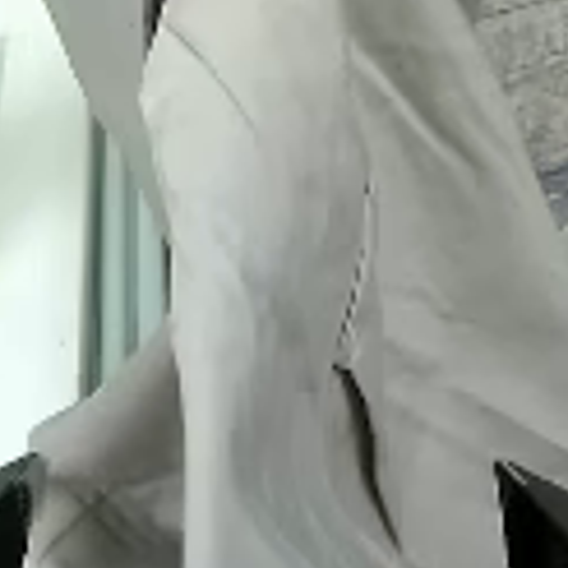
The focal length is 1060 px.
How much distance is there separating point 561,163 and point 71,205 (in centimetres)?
27.6

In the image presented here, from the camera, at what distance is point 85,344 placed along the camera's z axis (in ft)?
1.772

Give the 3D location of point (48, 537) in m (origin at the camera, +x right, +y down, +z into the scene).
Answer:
(-0.089, 0.096, 0.393)

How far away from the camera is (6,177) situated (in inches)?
25.85

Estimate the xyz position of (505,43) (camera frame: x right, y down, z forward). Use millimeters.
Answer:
(122, -131, 599)

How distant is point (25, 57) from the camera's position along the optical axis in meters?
0.744

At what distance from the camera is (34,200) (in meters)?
0.633

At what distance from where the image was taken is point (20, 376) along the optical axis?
1.754 ft

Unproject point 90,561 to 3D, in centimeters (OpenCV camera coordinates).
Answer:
(-7.3, 10.5, 39.1)

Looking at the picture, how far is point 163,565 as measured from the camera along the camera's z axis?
39.5 cm

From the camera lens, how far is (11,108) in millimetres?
709

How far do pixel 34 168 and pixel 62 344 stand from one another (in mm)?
158

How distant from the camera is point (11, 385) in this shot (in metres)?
0.532

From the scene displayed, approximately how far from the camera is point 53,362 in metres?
0.535

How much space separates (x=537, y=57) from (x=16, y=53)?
0.367 meters
